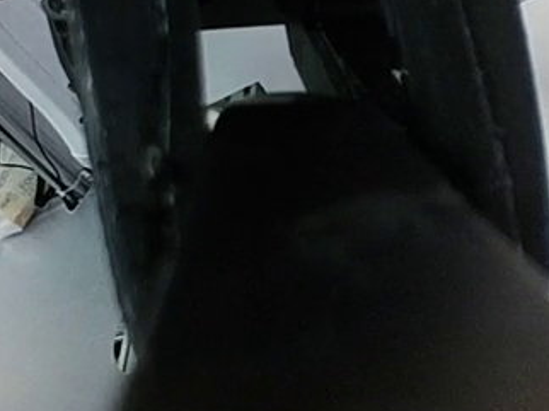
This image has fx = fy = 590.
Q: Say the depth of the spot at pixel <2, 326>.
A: 70.9 cm
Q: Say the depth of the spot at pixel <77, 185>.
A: 78.4 cm
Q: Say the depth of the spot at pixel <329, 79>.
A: 8.2 cm
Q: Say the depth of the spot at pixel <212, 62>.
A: 65.7 cm
